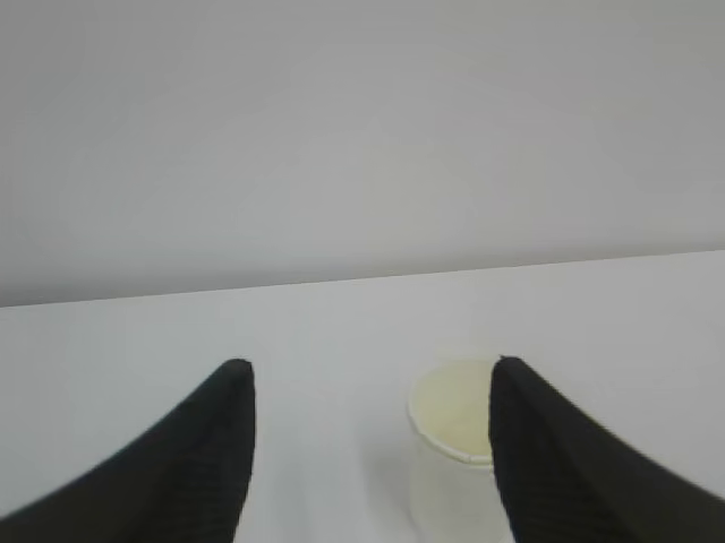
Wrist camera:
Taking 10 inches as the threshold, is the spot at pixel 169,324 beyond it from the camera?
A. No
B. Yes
B

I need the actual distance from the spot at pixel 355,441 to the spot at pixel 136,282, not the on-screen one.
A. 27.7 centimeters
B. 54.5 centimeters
A

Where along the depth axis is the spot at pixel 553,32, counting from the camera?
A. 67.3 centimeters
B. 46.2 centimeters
B

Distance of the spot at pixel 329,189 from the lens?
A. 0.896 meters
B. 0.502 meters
B

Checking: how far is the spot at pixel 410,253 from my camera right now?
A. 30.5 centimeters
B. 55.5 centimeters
B

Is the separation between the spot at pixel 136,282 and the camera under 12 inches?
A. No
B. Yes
A

